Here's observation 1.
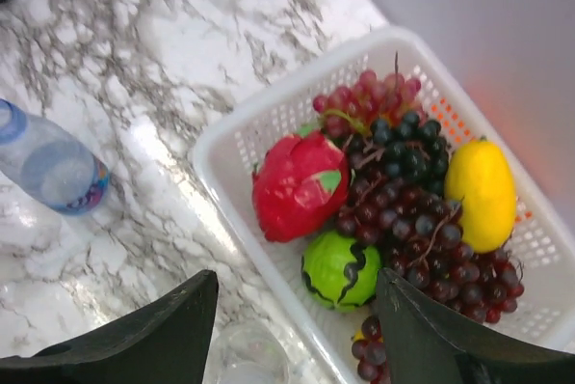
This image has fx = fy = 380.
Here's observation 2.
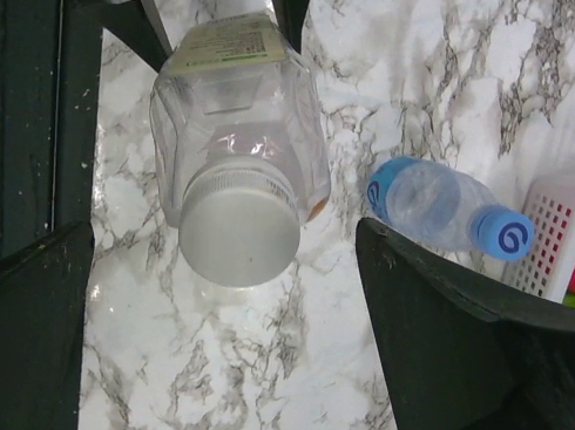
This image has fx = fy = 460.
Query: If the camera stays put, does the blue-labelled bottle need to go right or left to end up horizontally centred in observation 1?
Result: right
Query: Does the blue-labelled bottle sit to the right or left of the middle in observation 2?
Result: right
